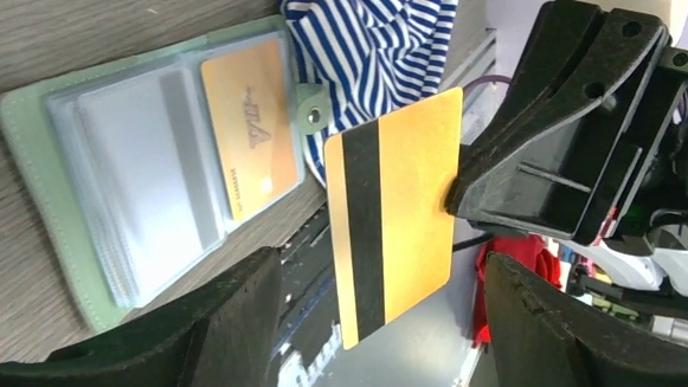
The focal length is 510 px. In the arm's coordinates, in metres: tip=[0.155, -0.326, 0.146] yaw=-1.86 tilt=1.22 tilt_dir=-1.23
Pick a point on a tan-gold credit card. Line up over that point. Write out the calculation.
Tan-gold credit card: at (240, 73)
Where the gripper would land: (107, 205)
Offset right in the image ≈ 0.079 m
Offset up in the image ≈ 0.046 m
Image right, in the arm's axes = (cos(yaw), sin(yaw)) = (cos(-1.86), sin(-1.86)) = (-0.285, -0.958)
Image up, in the arm's axes = (-sin(yaw), cos(yaw)) = (0.958, -0.285)
Move = offset right · image right + offset up · image up = 0.079 · (-0.285, -0.958) + 0.046 · (0.958, -0.285) = (0.022, -0.089) m
Goal = tip + move = (0.155, -0.326) + (0.022, -0.089) = (0.177, -0.415) m
Distance to move = √(0.022² + (-0.089)²) = 0.092 m
Lined up before the move (within 0.02 m)? 0.092 ≥ 0.02, so no
